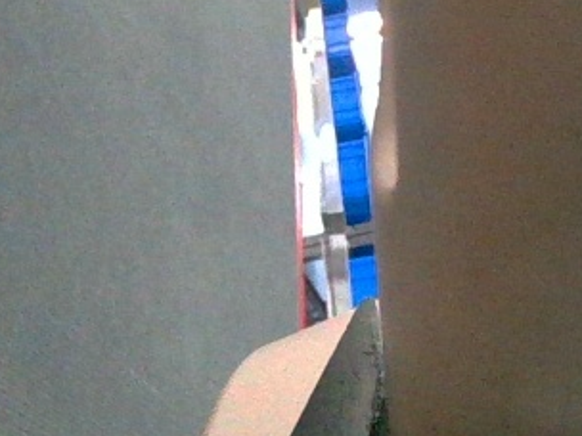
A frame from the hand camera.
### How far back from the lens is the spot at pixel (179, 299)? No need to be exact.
21 inches

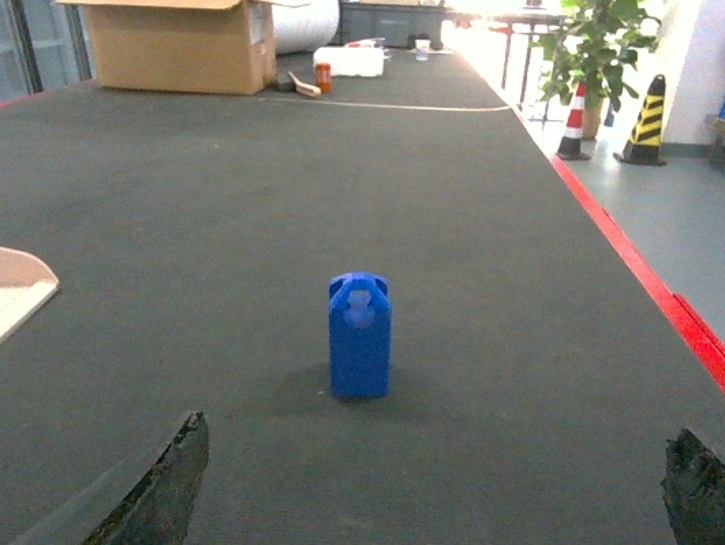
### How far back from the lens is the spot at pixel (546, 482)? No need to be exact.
14 inches

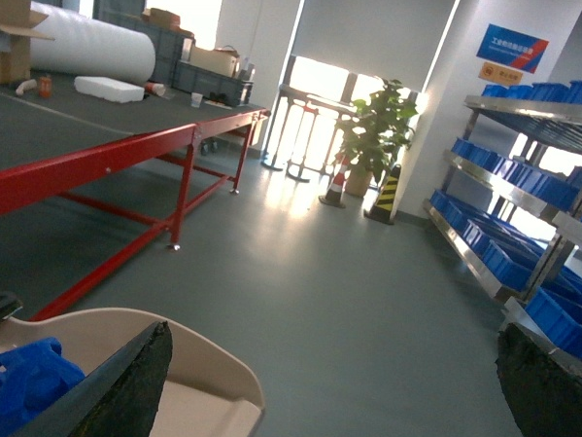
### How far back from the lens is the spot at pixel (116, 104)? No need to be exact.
80 inches

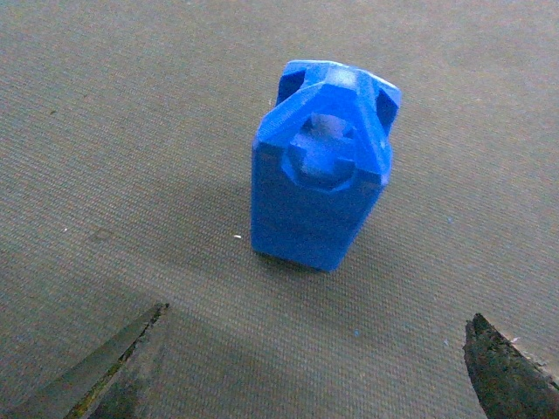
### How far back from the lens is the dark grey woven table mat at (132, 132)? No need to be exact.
8 inches

